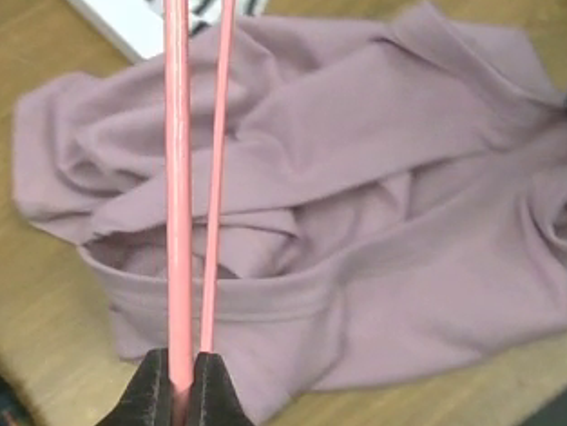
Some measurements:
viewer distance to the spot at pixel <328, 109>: 0.41 m.
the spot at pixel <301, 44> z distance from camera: 0.42 m.
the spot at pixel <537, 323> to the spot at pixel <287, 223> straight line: 0.15 m.
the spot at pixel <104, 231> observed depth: 0.37 m.
